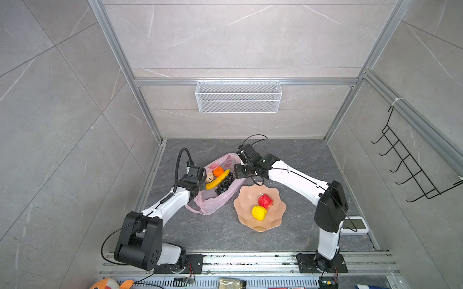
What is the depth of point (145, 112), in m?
1.06
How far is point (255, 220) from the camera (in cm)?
85.0
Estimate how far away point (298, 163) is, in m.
1.10
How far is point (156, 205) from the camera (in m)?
0.51
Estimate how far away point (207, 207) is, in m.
0.86
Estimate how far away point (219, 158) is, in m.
0.97
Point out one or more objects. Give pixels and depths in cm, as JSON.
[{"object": "orange fake fruit", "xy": [218, 171], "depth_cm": 100.1}, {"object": "yellow fake lemon", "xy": [258, 211], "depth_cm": 83.8}]
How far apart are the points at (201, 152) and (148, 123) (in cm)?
38.5
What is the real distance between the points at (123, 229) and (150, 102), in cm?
82.4
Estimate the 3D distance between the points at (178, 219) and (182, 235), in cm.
8.1
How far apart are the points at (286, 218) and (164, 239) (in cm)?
59.2
